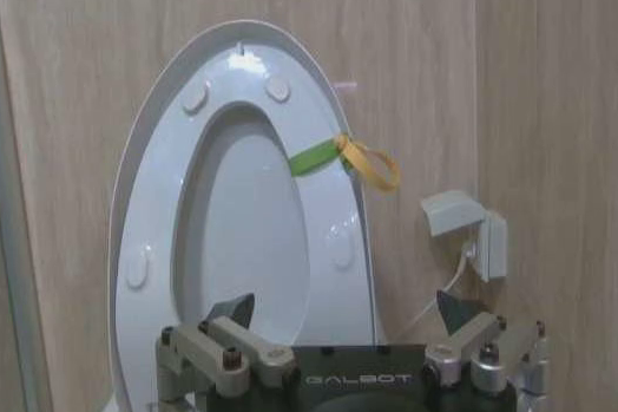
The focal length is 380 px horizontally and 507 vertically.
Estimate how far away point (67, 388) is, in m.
0.940
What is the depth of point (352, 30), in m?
0.868
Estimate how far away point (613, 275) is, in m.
0.483
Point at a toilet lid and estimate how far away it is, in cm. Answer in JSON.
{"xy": [215, 223], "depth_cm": 62.1}
